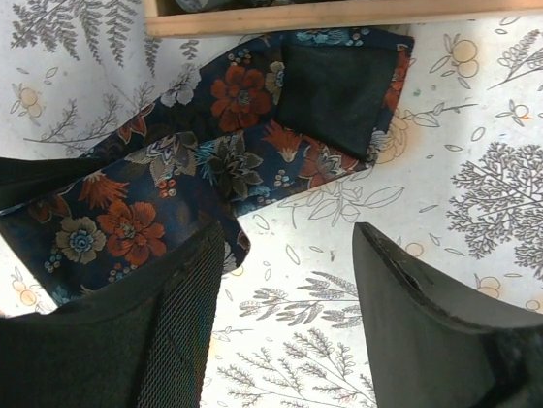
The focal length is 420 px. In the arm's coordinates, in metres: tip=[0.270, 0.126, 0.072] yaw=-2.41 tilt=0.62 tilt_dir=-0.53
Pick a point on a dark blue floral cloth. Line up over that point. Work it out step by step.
Dark blue floral cloth: pixel (237, 151)
Spot straight below the gripper: (314, 185)
Offset right in the picture ≈ -0.036 m
Offset up in the picture ≈ 0.016 m
Picture right, in the arm's axes = (cos(yaw), sin(yaw)) = (cos(-2.41), sin(-2.41)) = (-0.744, -0.668)
Picture up, in the arm's axes = (-sin(yaw), cos(yaw)) = (0.668, -0.744)
Move = offset right · picture right + offset up · picture up = -0.036 · (-0.744, -0.668) + 0.016 · (0.668, -0.744) = (0.037, 0.012) m
New position = tip + move = (0.270, 0.126) + (0.037, 0.012) = (0.307, 0.138) m
Length of the move = √(0.037² + 0.012²) = 0.039 m
Lined up before moving (within 0.02 m)? 0.039 ≥ 0.02, so no
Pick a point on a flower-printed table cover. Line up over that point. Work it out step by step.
Flower-printed table cover: pixel (530, 184)
Spot straight below the gripper: (314, 185)
Offset right in the picture ≈ 0.099 m
Offset up in the picture ≈ 0.002 m
Picture right, in the arm's axes = (cos(yaw), sin(yaw)) = (cos(-2.41), sin(-2.41)) = (-0.744, -0.668)
Picture up, in the arm's axes = (-sin(yaw), cos(yaw)) = (0.668, -0.744)
Move = offset right · picture right + offset up · picture up = 0.099 · (-0.744, -0.668) + 0.002 · (0.668, -0.744) = (-0.072, -0.068) m
New position = tip + move = (0.270, 0.126) + (-0.072, -0.068) = (0.198, 0.058) m
Length of the move = √((-0.072)² + (-0.068)²) = 0.099 m
Lined up before moving (within 0.02 m)? 0.099 ≥ 0.02, so no
